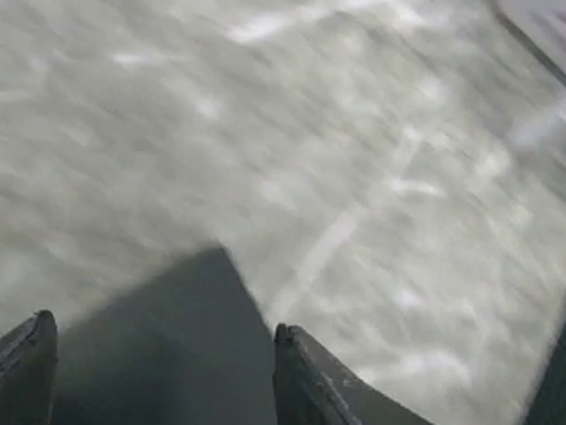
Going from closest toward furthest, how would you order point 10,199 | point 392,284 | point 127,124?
point 10,199 < point 127,124 < point 392,284

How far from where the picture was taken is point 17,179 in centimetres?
20.3

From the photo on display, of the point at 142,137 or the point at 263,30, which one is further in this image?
the point at 263,30

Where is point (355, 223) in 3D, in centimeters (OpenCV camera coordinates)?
(2.6, 0.4, 27.4)

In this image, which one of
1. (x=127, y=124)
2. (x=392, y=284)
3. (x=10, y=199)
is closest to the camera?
(x=10, y=199)

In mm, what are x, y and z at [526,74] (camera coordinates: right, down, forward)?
(104, -59, 330)

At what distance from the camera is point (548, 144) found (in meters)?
0.34

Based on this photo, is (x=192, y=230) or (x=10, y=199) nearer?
(x=10, y=199)

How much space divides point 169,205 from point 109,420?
0.238 ft

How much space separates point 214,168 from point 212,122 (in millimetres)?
15

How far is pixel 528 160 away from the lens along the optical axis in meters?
0.33

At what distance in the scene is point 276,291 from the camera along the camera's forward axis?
25.4 centimetres

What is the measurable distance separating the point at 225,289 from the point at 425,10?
0.15 m

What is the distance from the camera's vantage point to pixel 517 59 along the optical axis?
1.071ft

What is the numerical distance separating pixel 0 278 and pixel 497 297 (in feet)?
0.69

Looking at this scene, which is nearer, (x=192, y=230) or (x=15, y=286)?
(x=15, y=286)

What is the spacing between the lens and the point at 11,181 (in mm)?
202

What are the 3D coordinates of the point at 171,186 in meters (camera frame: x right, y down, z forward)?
(-0.036, -0.008, 0.231)

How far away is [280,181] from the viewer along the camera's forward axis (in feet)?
0.84

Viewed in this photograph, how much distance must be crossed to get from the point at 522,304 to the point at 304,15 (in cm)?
16.0

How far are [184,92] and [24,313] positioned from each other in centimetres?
8.7

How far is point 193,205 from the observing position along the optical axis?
236 millimetres

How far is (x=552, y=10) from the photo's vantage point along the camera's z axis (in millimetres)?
290
